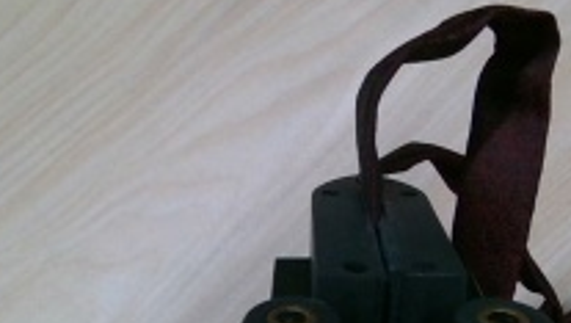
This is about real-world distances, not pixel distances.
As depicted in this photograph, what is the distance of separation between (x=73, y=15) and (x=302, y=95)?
10.4 centimetres

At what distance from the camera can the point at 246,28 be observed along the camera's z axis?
240 millimetres

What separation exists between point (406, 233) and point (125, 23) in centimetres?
18.8

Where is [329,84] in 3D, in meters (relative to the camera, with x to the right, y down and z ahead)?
(0.017, -0.028, 0.224)

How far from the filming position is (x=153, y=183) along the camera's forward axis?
0.221 m

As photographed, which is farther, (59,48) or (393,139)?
(59,48)

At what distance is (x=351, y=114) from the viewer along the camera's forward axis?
0.218 metres

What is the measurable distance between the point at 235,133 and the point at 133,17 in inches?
2.74

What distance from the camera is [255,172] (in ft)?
0.707

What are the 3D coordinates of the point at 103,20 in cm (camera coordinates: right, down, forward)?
(-7.3, -5.6, 25.3)

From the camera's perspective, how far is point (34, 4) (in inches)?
10.37

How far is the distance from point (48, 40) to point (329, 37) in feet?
0.375

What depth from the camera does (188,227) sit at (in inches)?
8.31

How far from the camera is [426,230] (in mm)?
96

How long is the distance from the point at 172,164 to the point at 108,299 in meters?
0.053

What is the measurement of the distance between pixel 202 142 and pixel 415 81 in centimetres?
8.0

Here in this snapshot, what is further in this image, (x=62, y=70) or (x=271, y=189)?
(x=62, y=70)

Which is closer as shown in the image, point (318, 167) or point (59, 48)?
point (318, 167)

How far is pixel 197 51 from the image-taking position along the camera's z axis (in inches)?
9.45

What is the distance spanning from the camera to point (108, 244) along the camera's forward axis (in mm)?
214

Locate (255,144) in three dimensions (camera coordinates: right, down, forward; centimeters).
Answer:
(-1.0, -0.5, 22.0)
